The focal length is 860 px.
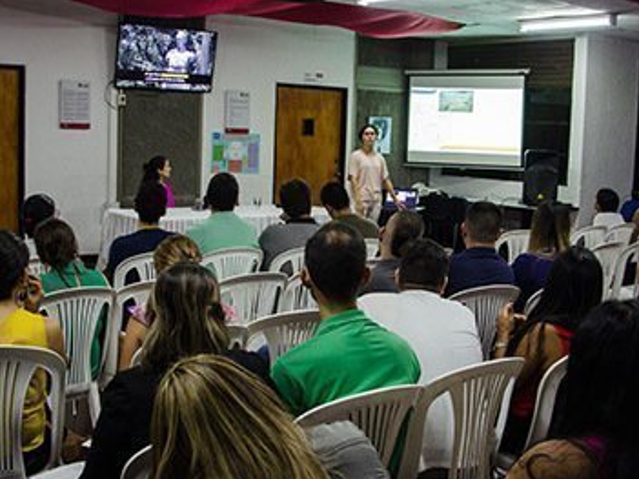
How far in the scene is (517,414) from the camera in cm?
302

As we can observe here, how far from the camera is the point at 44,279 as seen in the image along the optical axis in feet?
12.6

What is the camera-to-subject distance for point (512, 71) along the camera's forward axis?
36.8ft

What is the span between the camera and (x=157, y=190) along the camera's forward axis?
4862 mm

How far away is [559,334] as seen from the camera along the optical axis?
289cm

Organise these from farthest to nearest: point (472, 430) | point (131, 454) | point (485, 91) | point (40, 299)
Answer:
point (485, 91) > point (40, 299) > point (472, 430) > point (131, 454)

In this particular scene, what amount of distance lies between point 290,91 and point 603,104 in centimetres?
419

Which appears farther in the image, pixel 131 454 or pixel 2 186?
pixel 2 186

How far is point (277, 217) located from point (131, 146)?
236 centimetres

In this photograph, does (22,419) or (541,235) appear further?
(541,235)

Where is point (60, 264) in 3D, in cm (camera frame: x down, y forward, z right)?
(11, 385, -116)

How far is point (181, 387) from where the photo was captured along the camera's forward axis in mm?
1476

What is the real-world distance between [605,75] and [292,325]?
30.3ft

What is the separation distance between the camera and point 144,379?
2126 millimetres

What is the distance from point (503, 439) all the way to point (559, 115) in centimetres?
902

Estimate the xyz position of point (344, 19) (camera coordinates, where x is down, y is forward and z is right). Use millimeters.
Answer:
(-2353, 9089, 272)

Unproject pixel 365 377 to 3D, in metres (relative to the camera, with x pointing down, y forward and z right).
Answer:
(0.38, 2.38, 0.13)

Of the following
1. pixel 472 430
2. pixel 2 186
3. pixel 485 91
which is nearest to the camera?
pixel 472 430

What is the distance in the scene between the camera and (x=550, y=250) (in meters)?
4.79

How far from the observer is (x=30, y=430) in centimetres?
290

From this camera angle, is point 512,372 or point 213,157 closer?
point 512,372

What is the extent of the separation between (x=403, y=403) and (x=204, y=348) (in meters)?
0.58

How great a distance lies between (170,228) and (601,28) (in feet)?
19.2
